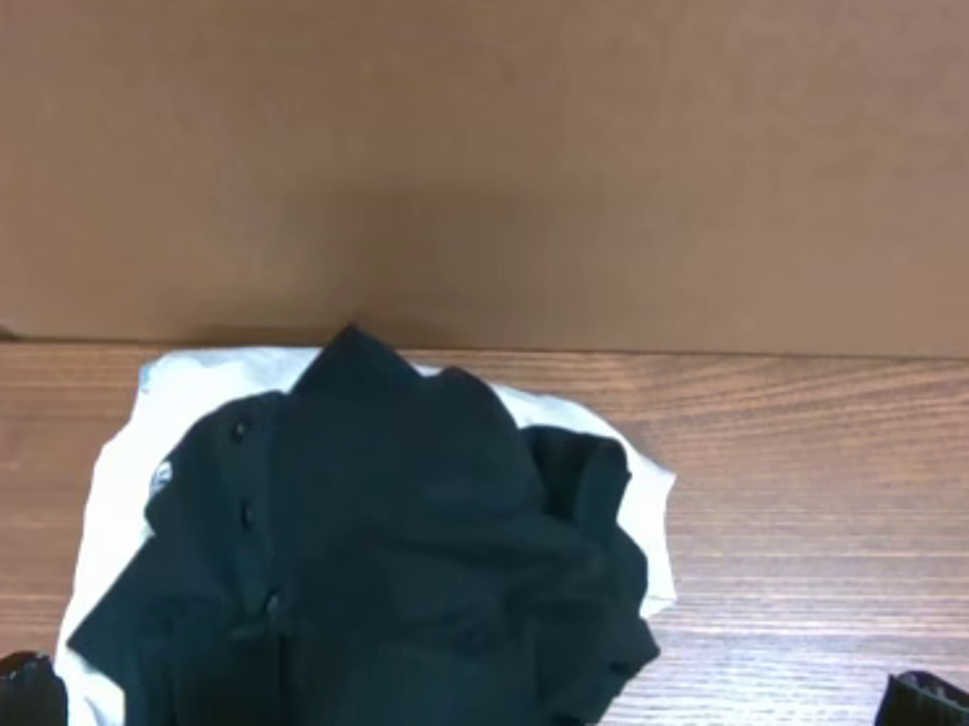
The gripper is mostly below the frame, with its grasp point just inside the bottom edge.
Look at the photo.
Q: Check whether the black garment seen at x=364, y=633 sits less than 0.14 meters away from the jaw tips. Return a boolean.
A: false
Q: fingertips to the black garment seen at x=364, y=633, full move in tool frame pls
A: left: 0.040 meters, then down: 0.142 meters, then forward: 0.173 meters
